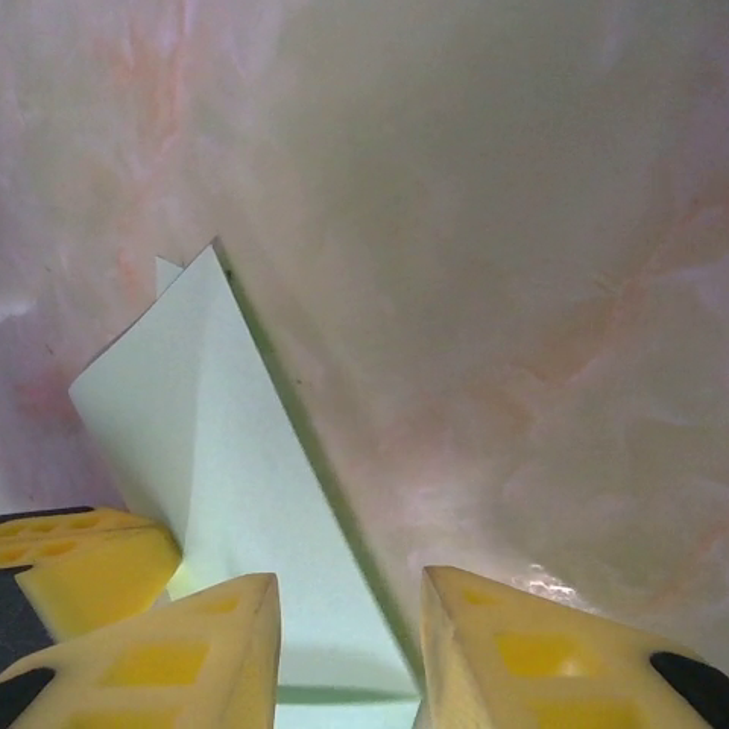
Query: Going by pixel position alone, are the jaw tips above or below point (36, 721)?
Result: above
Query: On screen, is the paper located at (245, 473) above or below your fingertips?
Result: above
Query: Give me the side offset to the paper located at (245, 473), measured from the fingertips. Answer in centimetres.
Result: 2.4 left
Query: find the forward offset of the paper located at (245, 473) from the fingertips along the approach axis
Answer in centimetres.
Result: 5.0
